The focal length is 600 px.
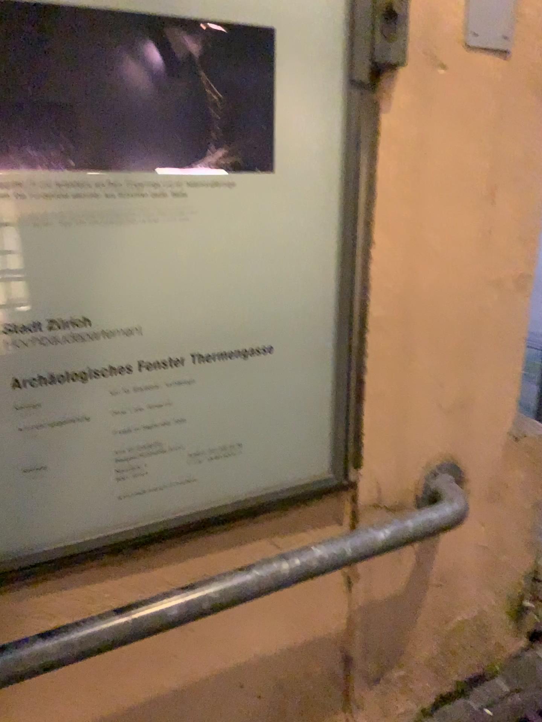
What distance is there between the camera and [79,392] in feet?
2.23

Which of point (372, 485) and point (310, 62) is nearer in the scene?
point (310, 62)

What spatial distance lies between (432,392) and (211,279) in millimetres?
414

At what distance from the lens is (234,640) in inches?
35.0

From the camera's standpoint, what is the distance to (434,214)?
838 millimetres

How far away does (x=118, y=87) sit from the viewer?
83 centimetres

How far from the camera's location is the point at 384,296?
0.83m

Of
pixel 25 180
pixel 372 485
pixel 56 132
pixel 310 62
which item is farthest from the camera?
pixel 372 485

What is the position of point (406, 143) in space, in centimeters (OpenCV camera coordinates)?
(18, -27, 78)

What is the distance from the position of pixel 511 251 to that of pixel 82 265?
646 millimetres

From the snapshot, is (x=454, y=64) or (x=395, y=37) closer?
(x=395, y=37)

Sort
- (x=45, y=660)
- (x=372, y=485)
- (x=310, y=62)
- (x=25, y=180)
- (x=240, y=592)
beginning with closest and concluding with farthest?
(x=25, y=180) < (x=45, y=660) < (x=310, y=62) < (x=240, y=592) < (x=372, y=485)

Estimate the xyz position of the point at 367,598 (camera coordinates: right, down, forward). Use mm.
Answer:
(159, 402, 988)

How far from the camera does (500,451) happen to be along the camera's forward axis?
1.04 meters

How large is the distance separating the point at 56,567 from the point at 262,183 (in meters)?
0.52

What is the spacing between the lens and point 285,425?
0.82 metres

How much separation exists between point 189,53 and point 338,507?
2.30 feet

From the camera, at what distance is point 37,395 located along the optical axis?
0.66 meters

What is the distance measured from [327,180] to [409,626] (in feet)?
2.56

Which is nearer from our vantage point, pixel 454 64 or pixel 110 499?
pixel 110 499

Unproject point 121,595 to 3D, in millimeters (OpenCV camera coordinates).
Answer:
(-189, 309, 767)

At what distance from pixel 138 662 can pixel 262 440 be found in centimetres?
35

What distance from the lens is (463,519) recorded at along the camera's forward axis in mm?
1009
